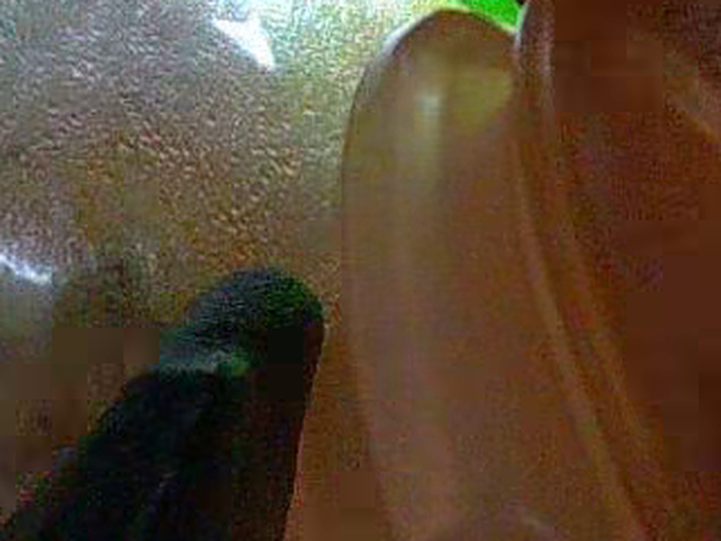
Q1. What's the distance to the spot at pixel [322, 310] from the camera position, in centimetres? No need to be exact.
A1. 12 centimetres

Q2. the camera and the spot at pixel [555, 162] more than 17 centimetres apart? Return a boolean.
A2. false

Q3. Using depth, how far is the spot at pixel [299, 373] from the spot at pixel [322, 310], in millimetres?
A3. 18 millimetres

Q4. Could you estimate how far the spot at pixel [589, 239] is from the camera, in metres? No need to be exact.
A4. 0.10 metres

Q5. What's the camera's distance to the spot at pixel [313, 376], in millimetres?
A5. 106 millimetres

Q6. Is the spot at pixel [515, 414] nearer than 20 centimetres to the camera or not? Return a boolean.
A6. true

